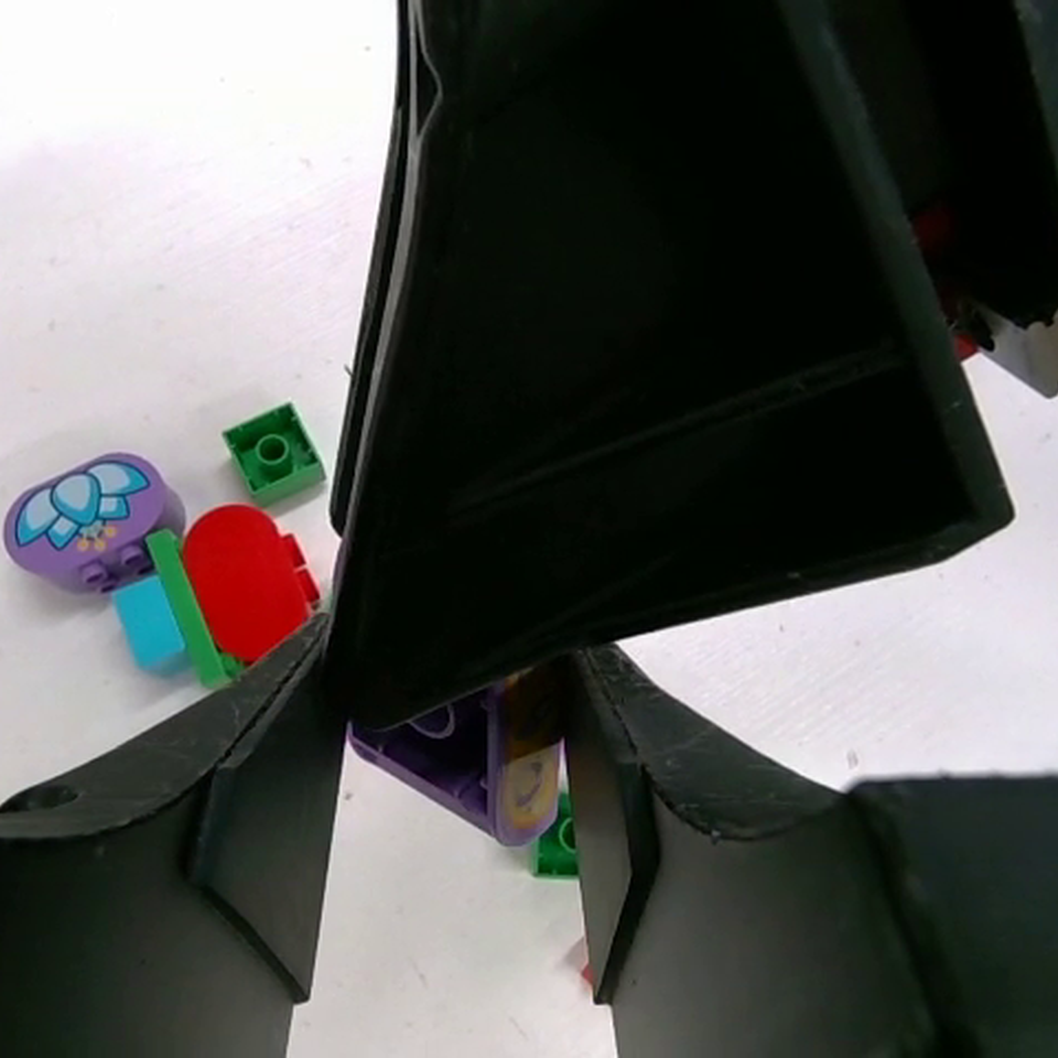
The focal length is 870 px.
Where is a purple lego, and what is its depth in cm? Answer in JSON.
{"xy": [78, 527], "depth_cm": 33.2}
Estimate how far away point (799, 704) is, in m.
0.36
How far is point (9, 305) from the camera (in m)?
0.39
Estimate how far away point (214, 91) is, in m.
0.43
